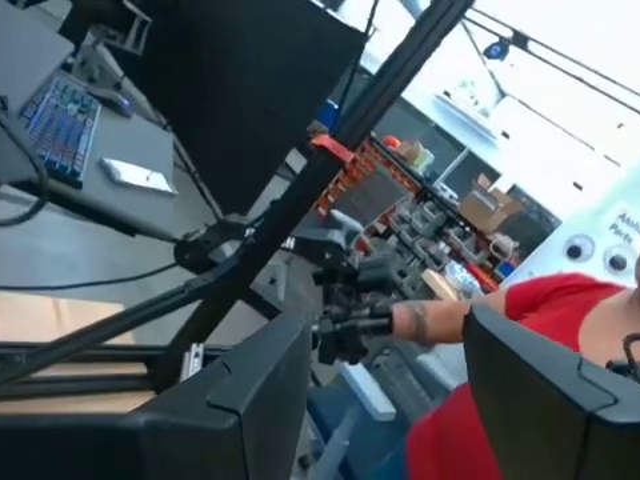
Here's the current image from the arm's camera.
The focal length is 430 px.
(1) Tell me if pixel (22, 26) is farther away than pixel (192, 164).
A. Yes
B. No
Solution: B.
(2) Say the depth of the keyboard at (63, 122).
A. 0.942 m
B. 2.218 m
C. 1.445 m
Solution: A.
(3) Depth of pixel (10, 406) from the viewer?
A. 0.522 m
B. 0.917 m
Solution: A.
